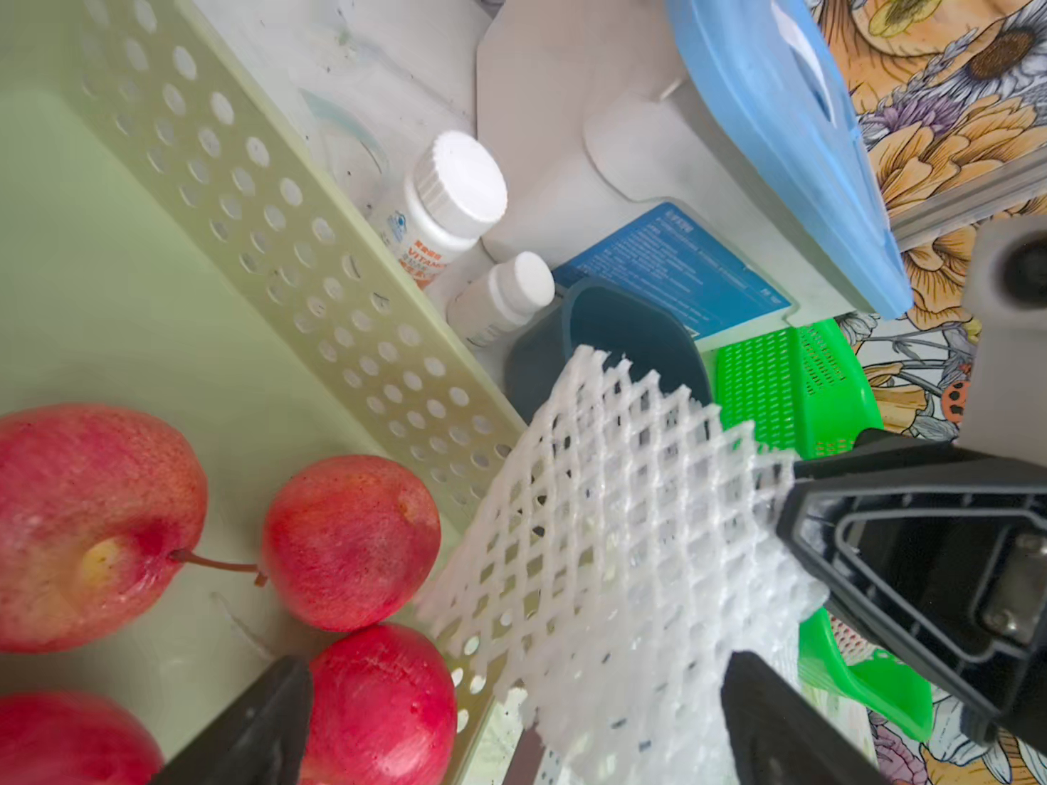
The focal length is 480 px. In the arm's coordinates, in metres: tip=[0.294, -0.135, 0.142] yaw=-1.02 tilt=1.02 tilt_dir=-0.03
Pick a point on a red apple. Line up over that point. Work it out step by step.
Red apple: at (61, 508)
Spot straight below the gripper: (297, 636)
Gap right in the image ≈ -0.077 m
Gap up in the image ≈ 0.035 m
Image right, in the arm's axes = (cos(yaw), sin(yaw)) = (cos(-1.02), sin(-1.02)) = (0.523, -0.852)
Image up, in the arm's axes = (-sin(yaw), cos(yaw)) = (0.852, 0.523)
Move = gap right * image right + gap up * image up = -0.077 * (0.523, -0.852) + 0.035 * (0.852, 0.523) = (-0.010, 0.084) m
Goal = tip + move = (0.294, -0.135) + (-0.010, 0.084) = (0.284, -0.051) m
Length of the move = sqrt((-0.010)^2 + 0.084^2) = 0.085 m
Already lined up (within 0.02 m)? 0.085 >= 0.02, so no
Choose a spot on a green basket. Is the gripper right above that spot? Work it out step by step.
Green basket: at (791, 383)
Spot straight below the gripper: (297, 636)
Gap right in the image ≈ 0.361 m
Gap up in the image ≈ 0.174 m
Image right, in the arm's axes = (cos(yaw), sin(yaw)) = (cos(-1.02), sin(-1.02)) = (0.523, -0.852)
Image up, in the arm's axes = (-sin(yaw), cos(yaw)) = (0.852, 0.523)
Move = gap right * image right + gap up * image up = 0.361 * (0.523, -0.852) + 0.174 * (0.852, 0.523) = (0.337, -0.217) m
Goal = tip + move = (0.294, -0.135) + (0.337, -0.217) = (0.631, -0.352) m
Length of the move = sqrt(0.337^2 + (-0.217)^2) = 0.401 m
Lined up (within 0.02 m)? 0.401 >= 0.02, so no
